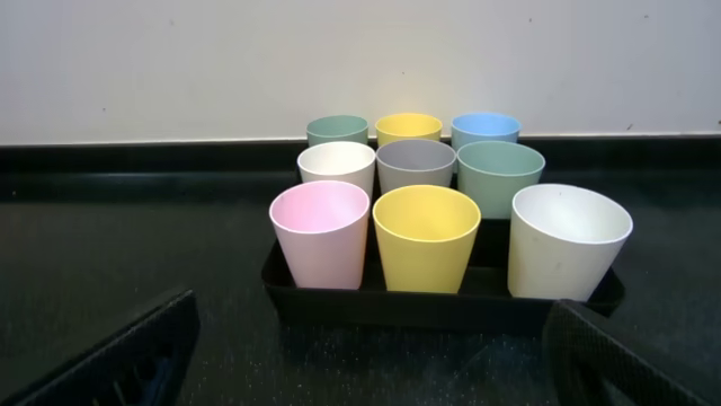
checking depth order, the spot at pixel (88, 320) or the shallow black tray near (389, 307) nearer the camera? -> the shallow black tray near (389, 307)
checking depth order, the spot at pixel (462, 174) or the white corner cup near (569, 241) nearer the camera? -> the white corner cup near (569, 241)
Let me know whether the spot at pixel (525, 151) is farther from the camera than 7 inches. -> yes
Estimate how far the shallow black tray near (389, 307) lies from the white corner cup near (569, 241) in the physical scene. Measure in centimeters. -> approximately 13.0 centimeters
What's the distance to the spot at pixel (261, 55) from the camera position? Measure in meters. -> approximately 0.491 meters
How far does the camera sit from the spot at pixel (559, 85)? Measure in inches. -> approximately 18.0 inches
